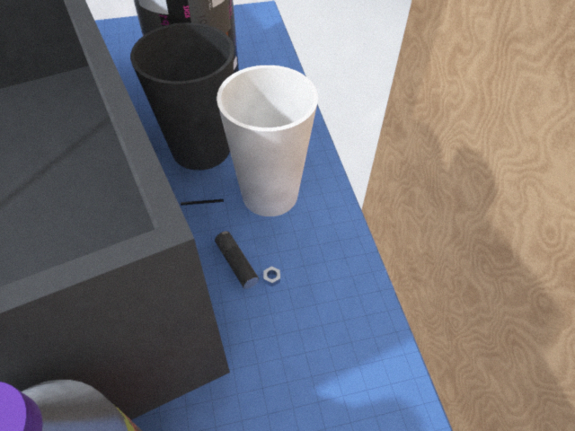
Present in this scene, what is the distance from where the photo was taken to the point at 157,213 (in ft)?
0.634

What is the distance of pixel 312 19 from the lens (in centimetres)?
201.2

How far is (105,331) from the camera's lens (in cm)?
20.8

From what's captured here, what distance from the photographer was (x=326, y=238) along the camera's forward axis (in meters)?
0.391

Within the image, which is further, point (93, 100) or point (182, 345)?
point (93, 100)

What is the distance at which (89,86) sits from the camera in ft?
1.640

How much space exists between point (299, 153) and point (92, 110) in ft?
0.839

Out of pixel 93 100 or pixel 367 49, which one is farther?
pixel 367 49

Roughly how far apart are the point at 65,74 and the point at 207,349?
0.388m

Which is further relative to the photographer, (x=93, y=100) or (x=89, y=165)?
(x=93, y=100)

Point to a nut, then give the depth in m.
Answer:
(273,272), 0.367 m

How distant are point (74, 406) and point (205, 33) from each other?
0.309 m

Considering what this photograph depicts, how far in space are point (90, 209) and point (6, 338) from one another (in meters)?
0.238

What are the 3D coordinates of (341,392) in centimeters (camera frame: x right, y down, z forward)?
(3.7, 12.2, 31.6)

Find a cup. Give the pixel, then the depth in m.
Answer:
(187, 101), 0.356 m

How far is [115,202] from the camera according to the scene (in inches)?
16.00

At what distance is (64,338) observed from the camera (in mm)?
196

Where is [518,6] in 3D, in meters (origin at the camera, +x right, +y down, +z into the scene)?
(0.234, -0.211, 0.466)

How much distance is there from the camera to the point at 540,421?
55.4cm
